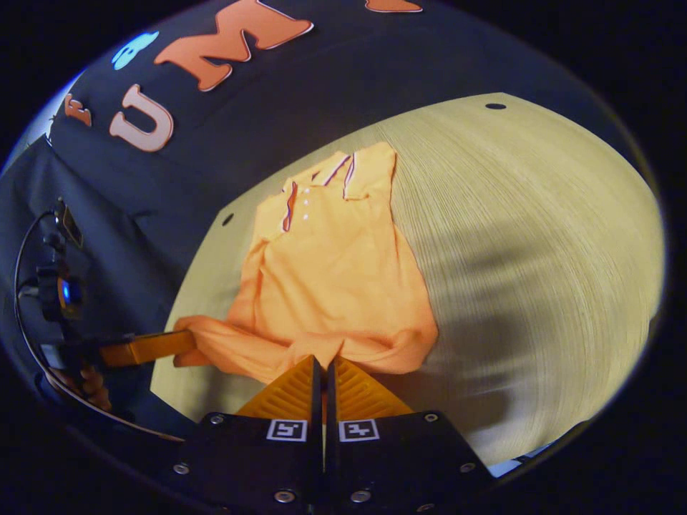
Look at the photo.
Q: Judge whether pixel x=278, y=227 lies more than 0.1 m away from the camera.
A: Yes
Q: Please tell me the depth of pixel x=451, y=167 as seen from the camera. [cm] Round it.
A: 27 cm
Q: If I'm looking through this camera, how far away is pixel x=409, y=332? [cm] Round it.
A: 16 cm
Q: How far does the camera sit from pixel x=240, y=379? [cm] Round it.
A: 21 cm
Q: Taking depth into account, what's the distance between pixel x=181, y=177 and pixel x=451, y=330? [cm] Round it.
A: 88 cm
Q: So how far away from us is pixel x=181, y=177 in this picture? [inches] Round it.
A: 24 in
